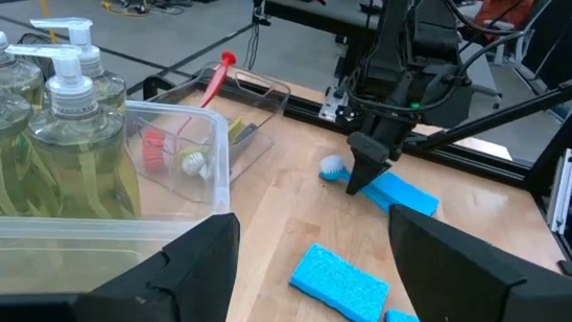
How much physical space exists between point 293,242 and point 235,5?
5014 millimetres

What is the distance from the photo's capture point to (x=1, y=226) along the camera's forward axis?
218 mm

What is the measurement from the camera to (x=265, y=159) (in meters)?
0.589

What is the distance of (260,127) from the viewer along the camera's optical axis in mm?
666

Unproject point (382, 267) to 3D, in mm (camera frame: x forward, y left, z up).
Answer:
(444, -126, -138)

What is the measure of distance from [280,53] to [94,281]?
10.910 feet

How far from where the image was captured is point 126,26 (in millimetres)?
3411

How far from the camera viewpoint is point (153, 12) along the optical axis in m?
3.961

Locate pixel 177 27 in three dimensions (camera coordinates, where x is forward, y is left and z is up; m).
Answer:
(3.641, 1.181, 1.453)

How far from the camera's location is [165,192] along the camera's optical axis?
0.475 meters

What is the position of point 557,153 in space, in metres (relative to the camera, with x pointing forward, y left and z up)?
(0.620, -0.496, 0.014)

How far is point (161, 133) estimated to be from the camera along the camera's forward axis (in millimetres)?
401

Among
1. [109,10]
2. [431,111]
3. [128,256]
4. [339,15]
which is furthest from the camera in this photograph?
[109,10]

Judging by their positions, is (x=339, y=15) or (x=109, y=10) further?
(x=109, y=10)

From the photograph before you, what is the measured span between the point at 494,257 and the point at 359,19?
3.485ft

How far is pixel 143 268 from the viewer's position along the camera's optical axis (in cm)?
6.7

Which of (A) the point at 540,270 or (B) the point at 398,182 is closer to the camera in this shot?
(A) the point at 540,270

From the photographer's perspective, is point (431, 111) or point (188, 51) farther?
point (188, 51)

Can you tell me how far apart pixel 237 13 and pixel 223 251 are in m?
4.932

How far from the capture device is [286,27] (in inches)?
165.28

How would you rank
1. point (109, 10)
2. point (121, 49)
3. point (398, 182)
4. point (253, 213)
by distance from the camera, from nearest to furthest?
1. point (253, 213)
2. point (398, 182)
3. point (121, 49)
4. point (109, 10)

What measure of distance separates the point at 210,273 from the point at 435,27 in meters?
0.491

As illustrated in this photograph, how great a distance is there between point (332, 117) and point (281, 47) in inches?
120.76
